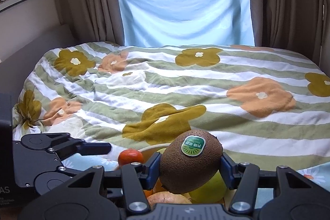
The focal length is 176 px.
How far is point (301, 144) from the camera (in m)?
0.467
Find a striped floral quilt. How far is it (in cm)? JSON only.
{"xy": [210, 91], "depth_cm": 73.2}
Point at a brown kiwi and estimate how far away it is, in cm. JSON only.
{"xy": [190, 160], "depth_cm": 11.9}
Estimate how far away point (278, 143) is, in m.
0.491
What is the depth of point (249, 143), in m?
0.511
